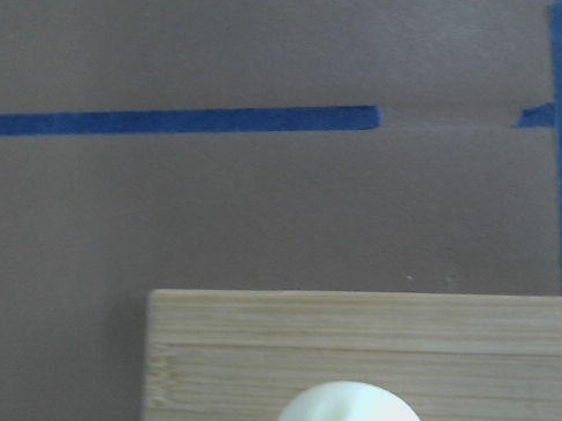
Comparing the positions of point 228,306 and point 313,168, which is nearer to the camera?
point 228,306

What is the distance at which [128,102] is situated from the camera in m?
0.233

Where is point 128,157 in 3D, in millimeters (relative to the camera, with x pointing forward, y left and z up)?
(229, 64, 23)

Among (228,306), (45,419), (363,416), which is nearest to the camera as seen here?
(363,416)

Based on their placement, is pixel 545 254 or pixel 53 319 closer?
pixel 545 254

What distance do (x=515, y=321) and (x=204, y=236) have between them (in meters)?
0.122

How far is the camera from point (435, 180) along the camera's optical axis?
0.209 m

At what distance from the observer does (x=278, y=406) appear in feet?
0.606

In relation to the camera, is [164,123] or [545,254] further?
[164,123]

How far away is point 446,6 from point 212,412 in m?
0.184

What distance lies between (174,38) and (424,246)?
138 millimetres

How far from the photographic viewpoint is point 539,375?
174 millimetres

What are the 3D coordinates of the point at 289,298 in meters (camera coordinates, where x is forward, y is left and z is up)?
(0.191, -0.003, -0.032)

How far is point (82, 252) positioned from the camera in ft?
0.740

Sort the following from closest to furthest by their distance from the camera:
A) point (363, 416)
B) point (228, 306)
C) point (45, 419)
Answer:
point (363, 416), point (228, 306), point (45, 419)

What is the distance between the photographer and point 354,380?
0.598 feet

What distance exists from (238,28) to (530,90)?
0.123 meters

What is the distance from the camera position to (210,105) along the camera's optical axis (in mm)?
228

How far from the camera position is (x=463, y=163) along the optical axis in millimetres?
208

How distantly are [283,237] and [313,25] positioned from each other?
9.1cm

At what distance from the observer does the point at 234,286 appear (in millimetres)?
213

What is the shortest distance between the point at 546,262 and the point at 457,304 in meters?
0.044

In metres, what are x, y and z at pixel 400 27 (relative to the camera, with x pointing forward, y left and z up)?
(0.221, -0.049, 0.076)
